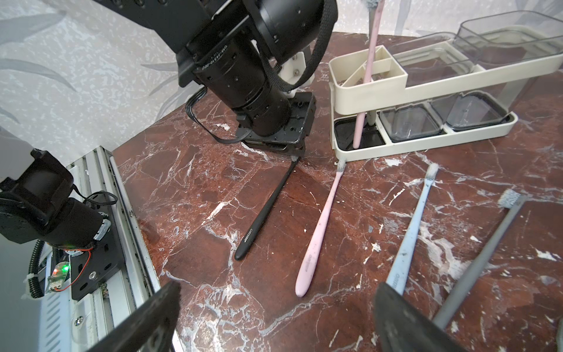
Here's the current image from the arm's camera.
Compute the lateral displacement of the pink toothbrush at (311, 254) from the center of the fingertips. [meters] right: 0.041
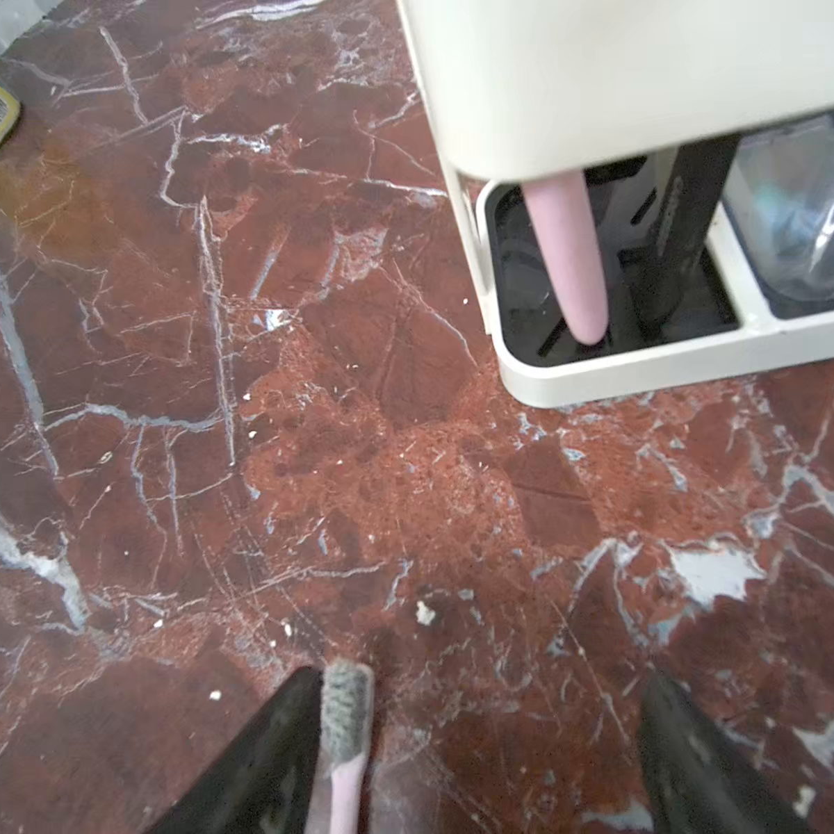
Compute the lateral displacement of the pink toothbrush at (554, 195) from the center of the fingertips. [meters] right: 0.014
